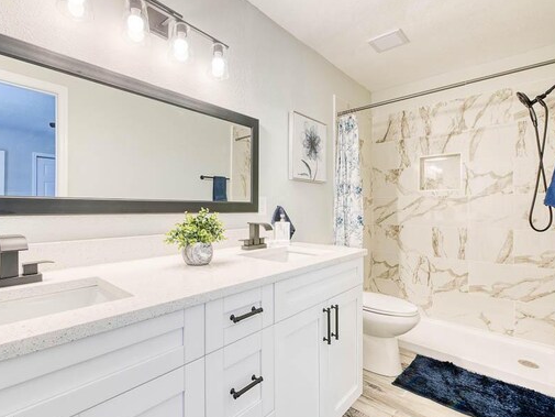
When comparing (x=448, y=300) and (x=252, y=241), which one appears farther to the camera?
(x=448, y=300)

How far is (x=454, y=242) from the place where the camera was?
2931mm

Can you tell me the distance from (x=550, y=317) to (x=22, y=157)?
11.7ft

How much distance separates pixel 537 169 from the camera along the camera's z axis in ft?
8.48

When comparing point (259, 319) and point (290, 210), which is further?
point (290, 210)

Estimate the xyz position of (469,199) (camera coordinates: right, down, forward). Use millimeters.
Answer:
(1722, -79, 2862)

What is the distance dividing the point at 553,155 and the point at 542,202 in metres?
0.38

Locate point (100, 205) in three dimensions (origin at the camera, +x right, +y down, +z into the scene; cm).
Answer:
(-75, -1, 120)

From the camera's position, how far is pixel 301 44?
2.39 meters

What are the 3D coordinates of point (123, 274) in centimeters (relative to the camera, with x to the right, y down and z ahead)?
(-56, 24, 104)

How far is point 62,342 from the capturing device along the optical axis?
1.87 ft

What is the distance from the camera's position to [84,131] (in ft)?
3.82

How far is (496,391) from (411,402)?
0.59m

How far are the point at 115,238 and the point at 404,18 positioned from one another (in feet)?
7.59

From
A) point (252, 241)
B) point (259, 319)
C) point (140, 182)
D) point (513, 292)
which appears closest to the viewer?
point (259, 319)

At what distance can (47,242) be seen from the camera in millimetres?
1045

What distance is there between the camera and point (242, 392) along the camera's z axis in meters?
0.97

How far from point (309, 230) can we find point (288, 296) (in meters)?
1.28

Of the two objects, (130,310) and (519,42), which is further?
(519,42)

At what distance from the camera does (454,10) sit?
6.83 ft

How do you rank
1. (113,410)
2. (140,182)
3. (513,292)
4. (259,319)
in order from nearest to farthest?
(113,410) → (259,319) → (140,182) → (513,292)

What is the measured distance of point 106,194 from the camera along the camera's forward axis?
122 centimetres

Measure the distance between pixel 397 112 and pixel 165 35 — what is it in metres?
2.56
